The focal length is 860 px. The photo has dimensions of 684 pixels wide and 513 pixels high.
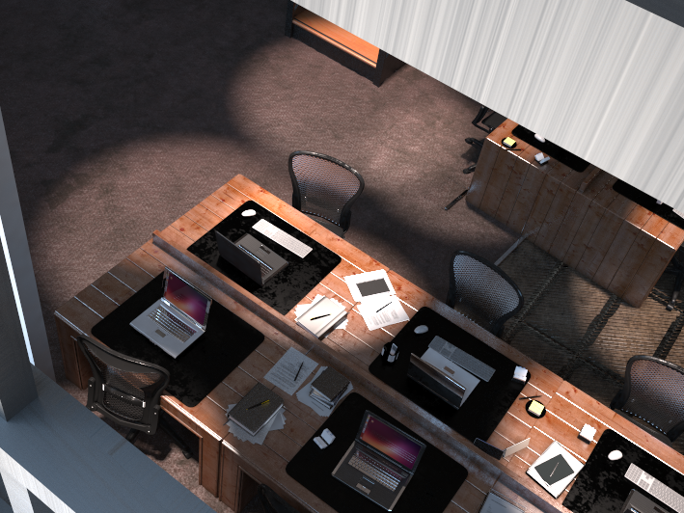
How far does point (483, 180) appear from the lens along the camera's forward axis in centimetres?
729

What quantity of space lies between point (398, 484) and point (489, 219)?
321 centimetres

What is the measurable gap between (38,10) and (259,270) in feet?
15.4

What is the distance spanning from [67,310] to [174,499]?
4595 mm

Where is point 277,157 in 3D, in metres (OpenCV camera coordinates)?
(-0.57, -0.88, 7.60)

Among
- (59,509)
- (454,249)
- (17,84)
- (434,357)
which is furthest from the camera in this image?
(17,84)

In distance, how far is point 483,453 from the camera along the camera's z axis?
4961 millimetres

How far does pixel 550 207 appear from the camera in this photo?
275 inches

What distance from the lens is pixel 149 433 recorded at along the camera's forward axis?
523cm

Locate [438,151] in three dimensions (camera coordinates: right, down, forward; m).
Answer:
(0.90, -0.98, 7.95)

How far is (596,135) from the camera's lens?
0.29 m

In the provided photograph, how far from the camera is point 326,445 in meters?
4.94

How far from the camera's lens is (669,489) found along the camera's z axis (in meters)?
5.04

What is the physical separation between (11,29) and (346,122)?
11.1 ft

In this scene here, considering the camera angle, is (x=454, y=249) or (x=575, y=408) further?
(x=454, y=249)

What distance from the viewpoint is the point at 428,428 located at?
5.10m

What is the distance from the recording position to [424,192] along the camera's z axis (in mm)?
7556

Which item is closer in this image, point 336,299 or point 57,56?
point 336,299

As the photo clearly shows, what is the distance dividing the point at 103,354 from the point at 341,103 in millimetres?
4150

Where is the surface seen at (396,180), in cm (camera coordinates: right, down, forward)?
(48, -68, 760)

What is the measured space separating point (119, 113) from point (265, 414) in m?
3.82

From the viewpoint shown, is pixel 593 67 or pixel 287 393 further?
pixel 287 393

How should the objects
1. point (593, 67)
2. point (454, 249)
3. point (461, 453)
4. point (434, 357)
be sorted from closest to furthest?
point (593, 67), point (461, 453), point (434, 357), point (454, 249)
